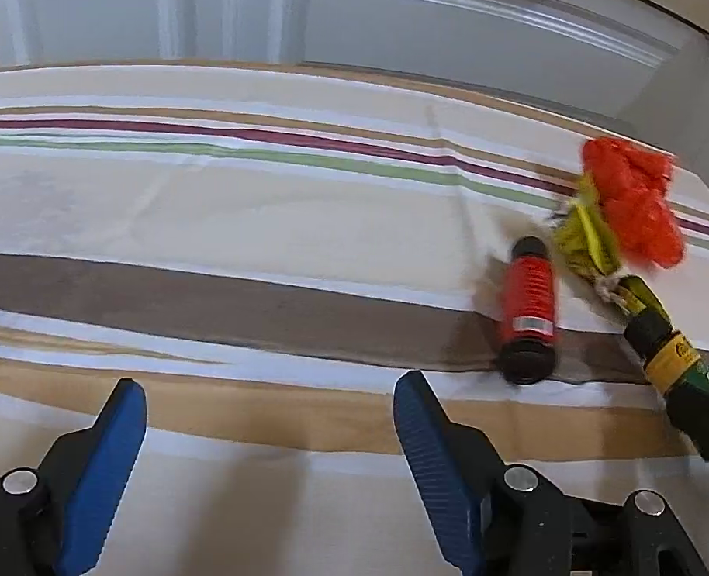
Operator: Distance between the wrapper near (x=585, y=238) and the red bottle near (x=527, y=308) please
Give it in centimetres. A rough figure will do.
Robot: The actual distance between the wrapper near (x=585, y=238) and the red bottle near (x=527, y=308) is close to 7cm.
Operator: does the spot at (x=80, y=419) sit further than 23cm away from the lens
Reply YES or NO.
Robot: NO.
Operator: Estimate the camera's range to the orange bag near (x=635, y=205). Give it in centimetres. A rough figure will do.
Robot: The orange bag near (x=635, y=205) sits 23cm from the camera.
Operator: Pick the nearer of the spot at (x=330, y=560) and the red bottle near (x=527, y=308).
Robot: Measured from the camera, the closer of the spot at (x=330, y=560) and the red bottle near (x=527, y=308) is the spot at (x=330, y=560).
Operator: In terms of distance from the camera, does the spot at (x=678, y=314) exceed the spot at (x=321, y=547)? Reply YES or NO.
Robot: YES.
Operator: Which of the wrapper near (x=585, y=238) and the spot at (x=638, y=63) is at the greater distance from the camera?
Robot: Of the wrapper near (x=585, y=238) and the spot at (x=638, y=63), the one farther from the camera is the spot at (x=638, y=63).
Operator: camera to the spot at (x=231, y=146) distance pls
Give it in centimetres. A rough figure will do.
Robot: In this image, the depth of the spot at (x=231, y=146) is roughly 25cm.
